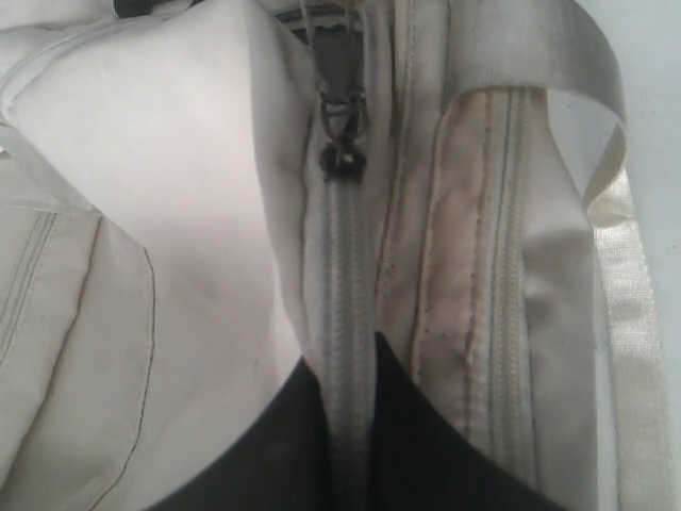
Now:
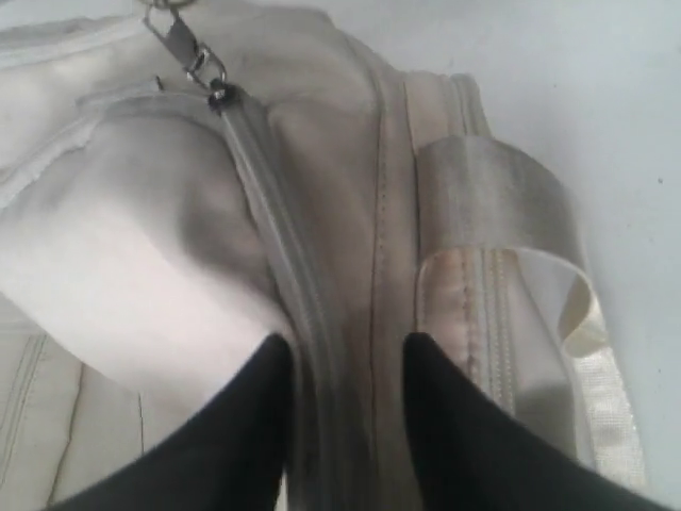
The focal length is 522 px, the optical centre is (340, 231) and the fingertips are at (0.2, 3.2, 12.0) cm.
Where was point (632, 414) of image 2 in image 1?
[652, 289]
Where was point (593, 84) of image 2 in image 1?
out of view
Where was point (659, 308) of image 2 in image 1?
out of view
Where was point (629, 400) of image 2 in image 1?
[650, 276]
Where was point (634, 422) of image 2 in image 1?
[654, 296]
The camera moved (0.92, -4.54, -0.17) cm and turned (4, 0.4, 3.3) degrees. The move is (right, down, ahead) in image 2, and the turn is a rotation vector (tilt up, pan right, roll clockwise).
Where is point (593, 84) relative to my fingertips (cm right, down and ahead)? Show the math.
Match in image 1: out of view, so can't triangulate
Estimated depth ~ 28.6 cm
Right of the camera ~ 13.7 cm
Down from the camera ~ -7.9 cm
From the fingertips = (right, down, depth) - fingertips = (13.7, -7.9, 28.6) - (0.2, 3.2, 12.0) = (13.5, -11.1, 16.6) cm
Would closing now pinch that exact spot? no
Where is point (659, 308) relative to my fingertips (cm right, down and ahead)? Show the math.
Match in image 1: out of view, so can't triangulate
Estimated depth ~ 23.1 cm
Right of the camera ~ 13.9 cm
Down from the camera ~ 3.3 cm
From the fingertips = (right, down, depth) - fingertips = (13.9, 3.3, 23.1) - (0.2, 3.2, 12.0) = (13.7, 0.1, 11.1) cm
Would closing now pinch that exact spot? no
